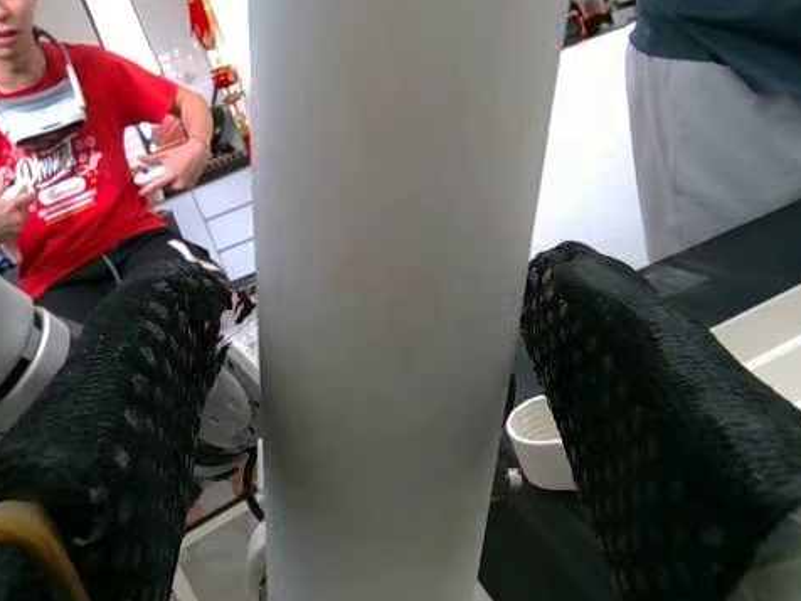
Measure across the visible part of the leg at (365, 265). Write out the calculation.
Physical size: about 3.3 cm
Edge pixels: (258, 265), (525, 265)
Apparent size = 525 - 258 = 267 px
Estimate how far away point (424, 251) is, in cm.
7.3
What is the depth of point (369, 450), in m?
0.08
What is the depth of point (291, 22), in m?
0.07
